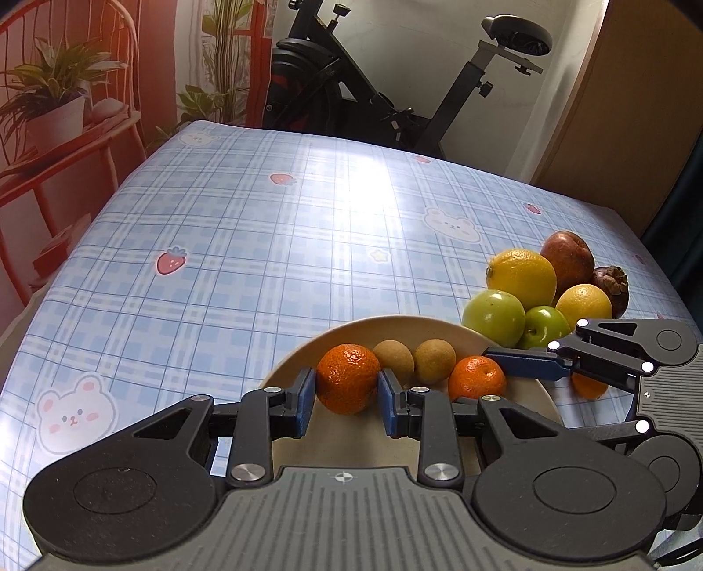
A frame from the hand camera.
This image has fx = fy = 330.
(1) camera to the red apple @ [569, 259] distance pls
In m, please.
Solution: Estimated at 0.255 m.
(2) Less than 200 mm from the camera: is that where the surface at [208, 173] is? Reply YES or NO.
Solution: NO.
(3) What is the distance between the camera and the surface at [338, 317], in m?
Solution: The surface at [338, 317] sits about 0.227 m away.
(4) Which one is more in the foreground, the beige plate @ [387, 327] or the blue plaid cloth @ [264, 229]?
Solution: Pretty sure it's the beige plate.
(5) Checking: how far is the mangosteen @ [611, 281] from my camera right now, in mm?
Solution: Its depth is about 241 mm.
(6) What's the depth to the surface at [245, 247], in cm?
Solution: Estimated at 25.7 cm.
